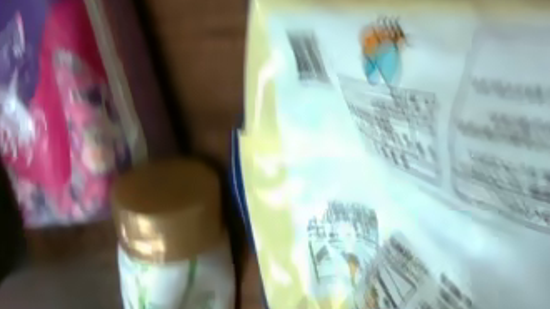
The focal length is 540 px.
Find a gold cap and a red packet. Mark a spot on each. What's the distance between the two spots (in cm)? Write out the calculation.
Gold cap: at (170, 209), depth ≈ 22.8 cm
Red packet: at (47, 75), depth ≈ 23.9 cm
Gap across the image ≈ 8.3 cm
Depth gap = 23.9 − 22.8 = 1.1 cm
Straight-line distance = √(gap across the image² + depth gap²) = √(8.3² + 1.1²) = 8.4 cm
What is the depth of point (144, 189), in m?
0.24
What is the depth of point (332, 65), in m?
0.16
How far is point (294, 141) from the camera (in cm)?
18.4
